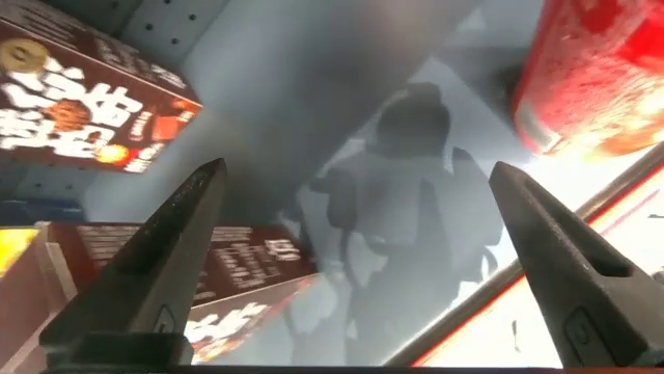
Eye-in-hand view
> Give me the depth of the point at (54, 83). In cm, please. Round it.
Approximately 20 centimetres.
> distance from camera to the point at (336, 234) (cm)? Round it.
About 23 centimetres from the camera.
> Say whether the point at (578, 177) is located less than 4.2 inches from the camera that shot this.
No.
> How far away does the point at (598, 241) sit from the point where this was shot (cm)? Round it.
The camera is 9 centimetres from the point at (598, 241).
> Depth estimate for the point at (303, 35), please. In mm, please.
Roughly 248 millimetres.
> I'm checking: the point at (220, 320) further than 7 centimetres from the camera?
Yes.
